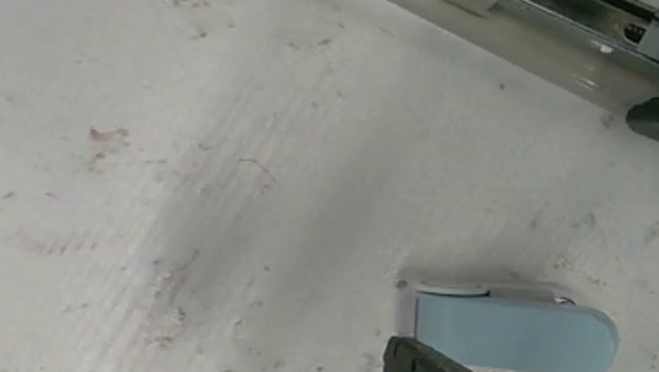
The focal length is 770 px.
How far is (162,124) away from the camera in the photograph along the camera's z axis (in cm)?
29.8

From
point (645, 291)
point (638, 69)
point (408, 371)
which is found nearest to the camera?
point (408, 371)

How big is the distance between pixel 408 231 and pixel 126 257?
110 mm

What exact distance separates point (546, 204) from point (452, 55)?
65mm

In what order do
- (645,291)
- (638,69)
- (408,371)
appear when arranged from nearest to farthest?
(408,371) < (638,69) < (645,291)

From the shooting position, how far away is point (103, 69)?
296 mm

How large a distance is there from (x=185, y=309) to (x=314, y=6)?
0.415 ft

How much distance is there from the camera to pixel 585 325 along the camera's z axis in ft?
0.840

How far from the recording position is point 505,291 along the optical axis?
0.304 m

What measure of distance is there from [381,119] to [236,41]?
0.206 ft

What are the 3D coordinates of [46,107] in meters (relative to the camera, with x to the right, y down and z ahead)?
(-0.112, -0.032, 0.295)

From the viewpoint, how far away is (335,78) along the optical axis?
30.1cm

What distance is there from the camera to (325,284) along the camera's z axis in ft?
0.989

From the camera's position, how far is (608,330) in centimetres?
25.4

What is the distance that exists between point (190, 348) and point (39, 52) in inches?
5.21

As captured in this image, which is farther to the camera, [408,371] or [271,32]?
[271,32]

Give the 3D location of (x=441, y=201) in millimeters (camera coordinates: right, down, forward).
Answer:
(41, 6, 303)

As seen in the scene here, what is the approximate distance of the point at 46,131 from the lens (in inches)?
11.63

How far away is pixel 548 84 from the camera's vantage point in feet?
1.002

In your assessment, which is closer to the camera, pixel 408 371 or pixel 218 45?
pixel 408 371

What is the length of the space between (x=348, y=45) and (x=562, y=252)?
0.366 ft

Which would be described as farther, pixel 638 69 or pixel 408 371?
pixel 638 69

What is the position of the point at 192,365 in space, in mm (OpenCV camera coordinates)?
(-55, 72, 299)
